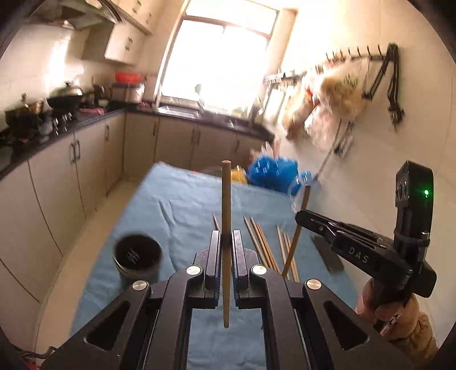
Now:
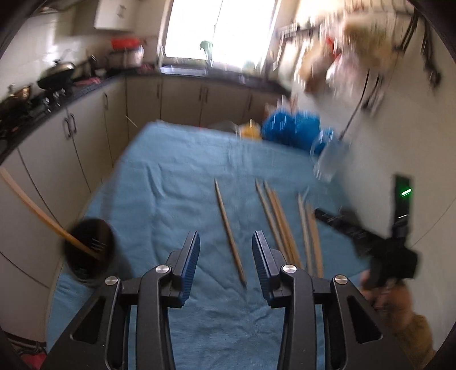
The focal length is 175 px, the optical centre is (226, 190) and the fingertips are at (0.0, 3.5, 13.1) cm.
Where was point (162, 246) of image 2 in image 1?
[178, 260]
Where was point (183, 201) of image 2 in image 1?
[190, 229]
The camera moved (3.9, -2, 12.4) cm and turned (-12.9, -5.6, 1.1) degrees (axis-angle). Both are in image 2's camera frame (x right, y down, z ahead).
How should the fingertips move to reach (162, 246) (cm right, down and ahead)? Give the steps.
Same point in image 1: (178, 260)
Lens distortion: small
Corrected for the turn = (178, 260) rotated by (12.9, 5.6, -1.1) degrees = (199, 217)
Shift in x = 199 - 162 = 37 px
Pixels from centre = 199 - 226 = -27 px
Depth = (focal length * move right - pixels from centre * move ahead) / shift = (175 * 3.9 - (-27) * 12.4) / 37 = (682.5 - (-334.8)) / 37 = 1017.3 / 37 = 27.5 cm
Right of the camera: about -11.1 cm
Down from the camera: about 9.6 cm
Offset = (right, down, depth) - fingertips = (-11.1, 9.6, 27.5) - (0.0, 3.5, 13.1) = (-11.1, 6.1, 14.4) cm
If I closed now, would that point be between the fingertips? no
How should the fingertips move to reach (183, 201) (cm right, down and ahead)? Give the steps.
Same point in image 1: (190, 229)
Lens distortion: small
Corrected for the turn = (190, 229) rotated by (12.9, 5.6, -1.1) degrees = (209, 189)
Shift in x = 209 - 183 = 26 px
Pixels from centre = 209 - 226 = -17 px
Depth = (focal length * move right - pixels from centre * move ahead) / shift = (175 * 3.9 - (-17) * 12.4) / 26 = (682.5 - (-210.8)) / 26 = 893.3 / 26 = 34.4 cm
Right of the camera: about -8.7 cm
Down from the camera: about 2.2 cm
Offset = (right, down, depth) - fingertips = (-8.7, 2.2, 34.4) - (0.0, 3.5, 13.1) = (-8.7, -1.3, 21.3) cm
If I closed now, would that point be between the fingertips? no
